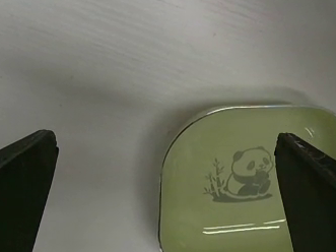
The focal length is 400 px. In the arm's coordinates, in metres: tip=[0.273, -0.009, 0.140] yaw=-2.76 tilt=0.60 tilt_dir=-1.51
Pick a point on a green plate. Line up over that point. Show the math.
Green plate: pixel (252, 204)
Spot straight below the gripper: (130, 62)
Offset right in the picture ≈ 0.095 m
Offset up in the picture ≈ -0.124 m
Picture right, in the arm's axes = (cos(yaw), sin(yaw)) = (cos(-2.76), sin(-2.76)) = (-0.928, -0.372)
Picture up, in the arm's axes = (-sin(yaw), cos(yaw)) = (0.372, -0.928)
Move = offset right · picture right + offset up · picture up = 0.095 · (-0.928, -0.372) + (-0.124) · (0.372, -0.928) = (-0.134, 0.080) m
Target = tip + move = (0.273, -0.009) + (-0.134, 0.080) = (0.139, 0.071) m
Distance to move = √((-0.134)² + 0.080²) = 0.156 m
Lined up already (within 0.02 m)? 0.156 ≥ 0.02, so no
